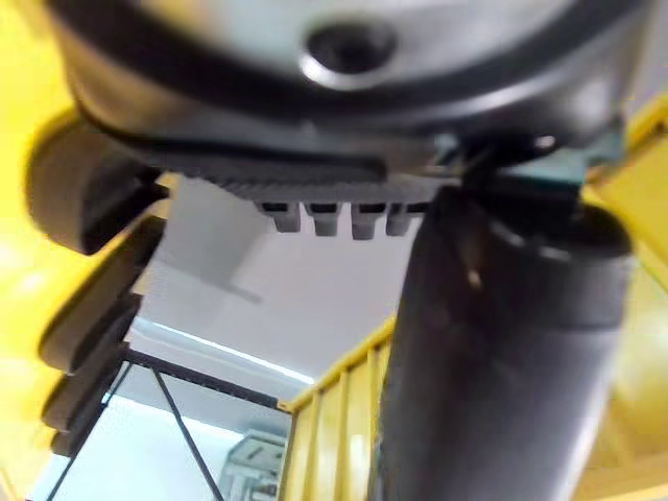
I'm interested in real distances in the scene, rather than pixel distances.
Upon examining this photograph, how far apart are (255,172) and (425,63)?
1.36 inches

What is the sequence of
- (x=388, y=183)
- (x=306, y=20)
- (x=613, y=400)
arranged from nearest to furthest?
(x=306, y=20) < (x=388, y=183) < (x=613, y=400)

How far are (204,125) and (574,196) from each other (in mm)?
62

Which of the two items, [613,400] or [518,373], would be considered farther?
[613,400]

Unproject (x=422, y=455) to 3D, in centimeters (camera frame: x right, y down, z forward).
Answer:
(1.4, 3.6, 6.0)

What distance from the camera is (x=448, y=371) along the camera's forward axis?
0.178 feet

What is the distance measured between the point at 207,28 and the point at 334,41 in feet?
0.055

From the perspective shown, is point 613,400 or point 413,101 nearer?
point 413,101

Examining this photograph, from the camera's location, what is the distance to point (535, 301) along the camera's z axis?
0.149 feet

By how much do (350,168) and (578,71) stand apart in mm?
36

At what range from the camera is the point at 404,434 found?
0.064m

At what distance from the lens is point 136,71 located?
44mm

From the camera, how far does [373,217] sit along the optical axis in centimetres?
10.4

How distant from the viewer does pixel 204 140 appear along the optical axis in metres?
0.052

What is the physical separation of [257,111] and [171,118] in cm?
1.4

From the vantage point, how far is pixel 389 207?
0.313 ft

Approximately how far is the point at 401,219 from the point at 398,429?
0.064 metres

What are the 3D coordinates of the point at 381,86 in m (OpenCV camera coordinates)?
(0.005, -0.026, 0.045)

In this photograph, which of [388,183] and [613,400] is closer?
[388,183]

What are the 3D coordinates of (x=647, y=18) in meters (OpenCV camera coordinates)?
(0.040, -0.033, 0.039)

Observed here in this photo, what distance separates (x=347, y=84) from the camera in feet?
0.149

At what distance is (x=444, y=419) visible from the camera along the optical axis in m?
0.056

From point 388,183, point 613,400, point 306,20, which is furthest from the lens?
point 613,400
